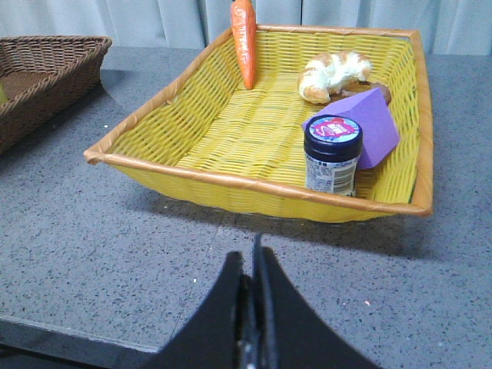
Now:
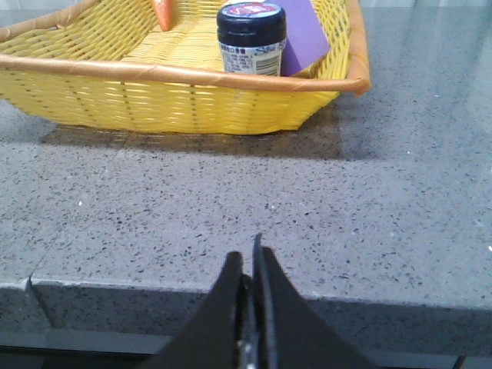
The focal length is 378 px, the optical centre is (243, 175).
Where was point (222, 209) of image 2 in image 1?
hidden
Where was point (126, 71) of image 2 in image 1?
[235, 183]
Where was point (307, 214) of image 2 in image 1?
[371, 314]
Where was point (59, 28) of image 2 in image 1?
[168, 104]
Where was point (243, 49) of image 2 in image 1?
[325, 163]
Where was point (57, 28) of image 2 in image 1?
[166, 103]
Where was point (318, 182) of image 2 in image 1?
[382, 280]
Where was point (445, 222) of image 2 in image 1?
[487, 337]
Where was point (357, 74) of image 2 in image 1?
[420, 203]
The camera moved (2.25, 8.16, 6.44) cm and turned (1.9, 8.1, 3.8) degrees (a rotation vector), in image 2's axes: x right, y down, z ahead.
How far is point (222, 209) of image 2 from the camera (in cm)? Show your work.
Same point in image 1: hidden, so can't triangulate
Depth by eye ≈ 22.3 cm
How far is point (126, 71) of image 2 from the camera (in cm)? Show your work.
Same point in image 1: (235, 183)
Lens distortion: small
With the camera's turn undone = (235, 183) rotated by (-1.9, -8.1, -3.8) degrees = (182, 198)
Shift in y = 198 − 71 = 127 px
Pixels from centre = 198 − 175 = 23 px
Depth = (focal length × move down − pixels from centre × move ahead) / shift = (378 × 8.16 − 23 × 6.44) / 127 = (3084.48 − 148.12) / 127 = 2936.36 / 127 = 23.1 cm
